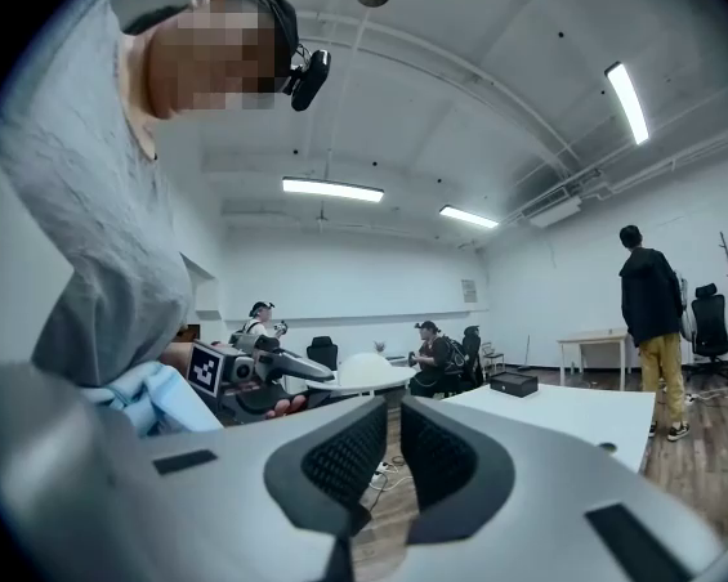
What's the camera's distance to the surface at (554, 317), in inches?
105.0 in

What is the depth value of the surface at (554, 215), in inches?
91.4 in

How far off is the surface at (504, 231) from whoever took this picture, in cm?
383.4 cm

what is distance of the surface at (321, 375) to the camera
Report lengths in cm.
24.6 cm

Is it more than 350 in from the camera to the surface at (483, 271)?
no

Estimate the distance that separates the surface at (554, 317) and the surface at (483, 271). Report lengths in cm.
213.4 cm

